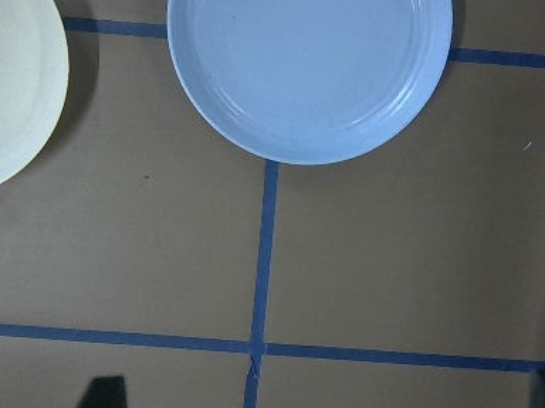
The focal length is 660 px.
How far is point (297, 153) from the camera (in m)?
0.489
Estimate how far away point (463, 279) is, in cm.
51.8
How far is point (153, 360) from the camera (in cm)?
52.3
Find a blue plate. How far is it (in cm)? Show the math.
Location: (311, 2)
Edges: (168, 19), (450, 19)
Apparent span = 450 − 168 = 282 px
True span ≈ 20.2 cm
Distance = focal length × true span / apparent span = 660 × 20.2 / 282 = 47.3 cm
